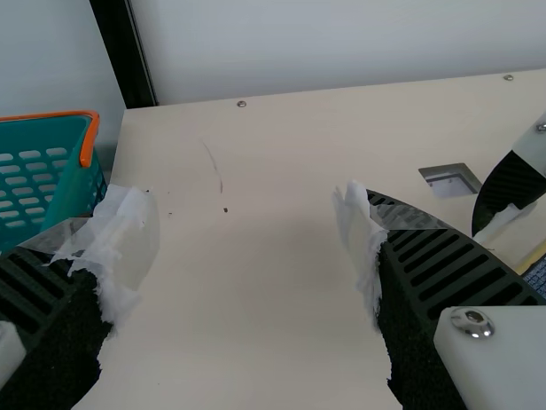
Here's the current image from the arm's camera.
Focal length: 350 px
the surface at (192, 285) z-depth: 0.314 m
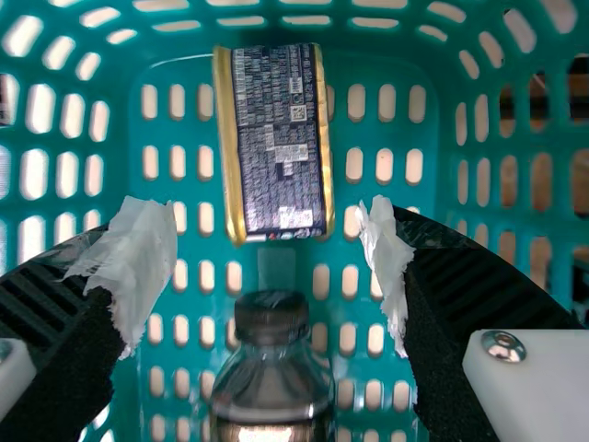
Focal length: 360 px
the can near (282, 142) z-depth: 0.173 m
